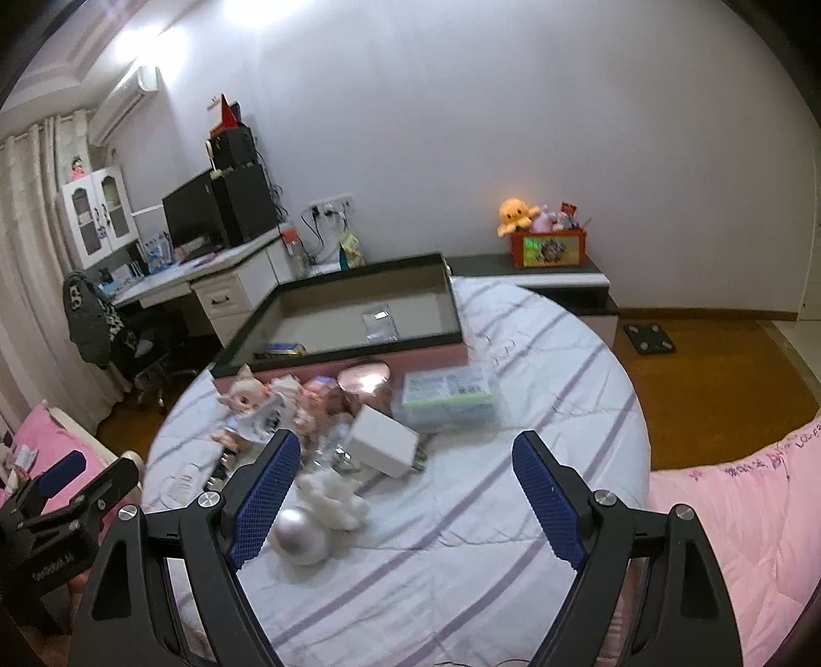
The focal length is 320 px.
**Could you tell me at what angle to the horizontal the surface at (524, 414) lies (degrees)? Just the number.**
0

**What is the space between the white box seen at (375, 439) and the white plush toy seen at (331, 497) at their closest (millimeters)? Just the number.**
25

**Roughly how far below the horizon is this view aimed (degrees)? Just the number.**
31

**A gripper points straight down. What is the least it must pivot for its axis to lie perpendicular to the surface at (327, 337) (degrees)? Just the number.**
0

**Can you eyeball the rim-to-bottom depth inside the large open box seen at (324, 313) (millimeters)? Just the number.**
51

